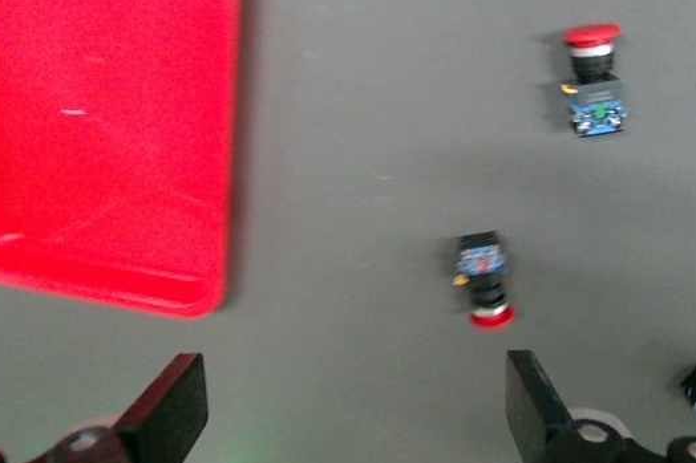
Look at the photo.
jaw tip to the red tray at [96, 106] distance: 15.4 inches
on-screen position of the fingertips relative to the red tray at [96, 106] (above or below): below
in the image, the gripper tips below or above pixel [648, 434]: above
